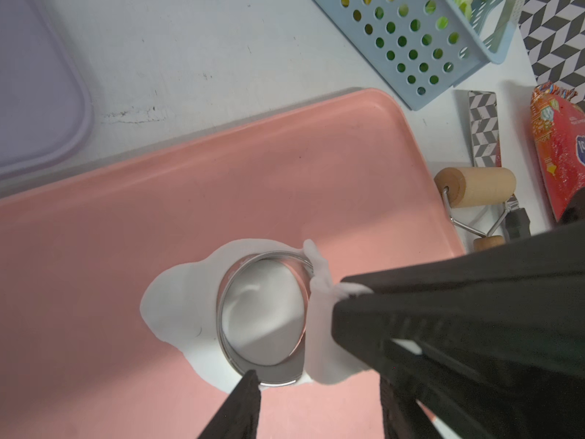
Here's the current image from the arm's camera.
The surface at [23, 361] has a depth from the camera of 5.0 in.
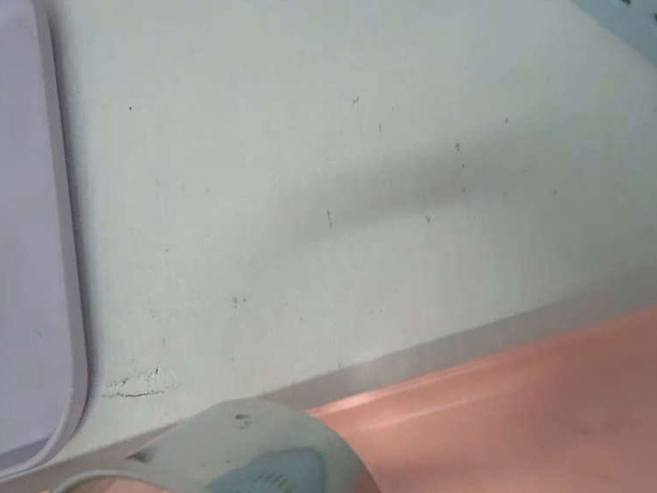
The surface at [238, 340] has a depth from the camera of 8.2 in.
